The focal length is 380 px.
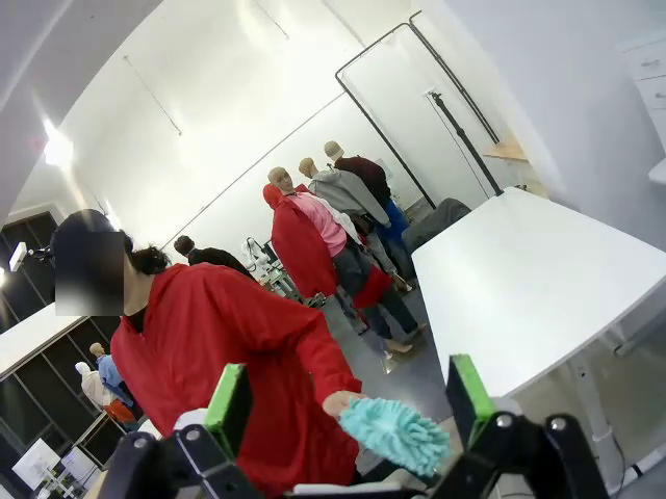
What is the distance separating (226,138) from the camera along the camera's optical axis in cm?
534.2

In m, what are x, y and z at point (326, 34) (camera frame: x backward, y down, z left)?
(-4.810, -3.318, 0.107)

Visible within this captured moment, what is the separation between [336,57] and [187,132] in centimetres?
251.0

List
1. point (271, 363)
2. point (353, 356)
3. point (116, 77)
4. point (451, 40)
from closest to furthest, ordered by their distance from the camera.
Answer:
point (271, 363) → point (451, 40) → point (353, 356) → point (116, 77)

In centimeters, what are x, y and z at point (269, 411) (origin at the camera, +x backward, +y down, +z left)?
(-83.6, 35.8, 15.4)

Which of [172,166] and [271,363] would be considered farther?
[172,166]

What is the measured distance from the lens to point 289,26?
15.432 ft

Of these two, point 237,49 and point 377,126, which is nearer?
point 377,126

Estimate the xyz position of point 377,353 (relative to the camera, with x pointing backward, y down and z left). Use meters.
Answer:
(-3.043, 0.775, -0.363)

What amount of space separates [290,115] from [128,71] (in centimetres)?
265.1

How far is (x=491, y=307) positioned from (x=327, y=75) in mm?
5076

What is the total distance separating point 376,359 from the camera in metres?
2.976

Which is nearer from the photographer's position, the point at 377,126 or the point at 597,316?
the point at 597,316

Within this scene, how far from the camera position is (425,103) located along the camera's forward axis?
3421 mm

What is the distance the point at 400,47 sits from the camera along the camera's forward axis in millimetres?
3266

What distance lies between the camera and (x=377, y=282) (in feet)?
8.769

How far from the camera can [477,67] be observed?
4.222 ft

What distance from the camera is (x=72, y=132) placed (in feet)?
15.744

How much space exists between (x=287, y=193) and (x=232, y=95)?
3.275m

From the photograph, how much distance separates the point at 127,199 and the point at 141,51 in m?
2.418

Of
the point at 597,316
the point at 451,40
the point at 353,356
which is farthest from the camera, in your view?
the point at 353,356

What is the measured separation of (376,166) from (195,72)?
337.2 cm

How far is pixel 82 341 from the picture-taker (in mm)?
5666
